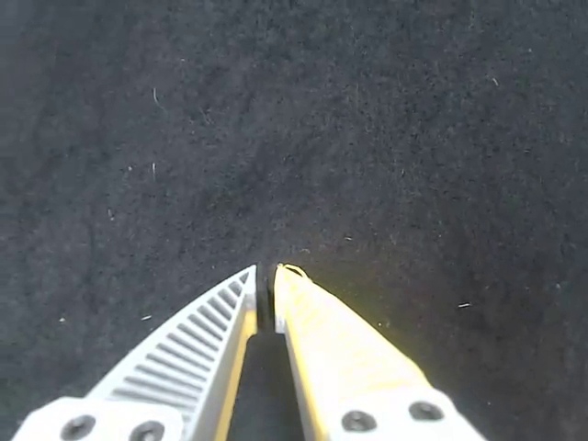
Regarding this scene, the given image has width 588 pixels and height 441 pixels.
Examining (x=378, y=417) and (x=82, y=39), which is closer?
(x=378, y=417)

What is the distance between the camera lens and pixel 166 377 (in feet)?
0.288

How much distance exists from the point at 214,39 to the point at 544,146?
0.139 metres

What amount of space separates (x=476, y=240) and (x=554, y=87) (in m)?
0.076

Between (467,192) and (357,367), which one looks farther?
(467,192)

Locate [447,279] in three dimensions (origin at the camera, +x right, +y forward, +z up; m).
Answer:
(0.062, 0.158, -0.024)

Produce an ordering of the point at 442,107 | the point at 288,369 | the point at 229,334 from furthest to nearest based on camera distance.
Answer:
the point at 442,107, the point at 288,369, the point at 229,334

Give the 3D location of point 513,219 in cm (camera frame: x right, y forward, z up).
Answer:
(9.0, 16.5, -0.2)

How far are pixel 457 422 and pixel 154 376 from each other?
5.9 cm

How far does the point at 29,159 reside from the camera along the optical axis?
0.147 metres

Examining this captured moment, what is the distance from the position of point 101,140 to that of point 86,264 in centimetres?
4.4

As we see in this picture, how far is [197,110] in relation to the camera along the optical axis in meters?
0.156

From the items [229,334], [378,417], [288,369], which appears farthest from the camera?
[288,369]

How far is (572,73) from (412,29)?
0.072 m

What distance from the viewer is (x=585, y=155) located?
0.173 metres

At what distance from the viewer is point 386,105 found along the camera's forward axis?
6.51 inches

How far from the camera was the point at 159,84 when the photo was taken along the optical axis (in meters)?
0.156

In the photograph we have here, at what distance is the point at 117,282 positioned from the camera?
0.145 m

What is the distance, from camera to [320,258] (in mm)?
154

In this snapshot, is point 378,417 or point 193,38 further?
point 193,38

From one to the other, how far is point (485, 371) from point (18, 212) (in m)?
0.176

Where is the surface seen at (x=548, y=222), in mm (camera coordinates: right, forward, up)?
(105, 167, -3)

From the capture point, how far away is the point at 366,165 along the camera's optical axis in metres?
0.161
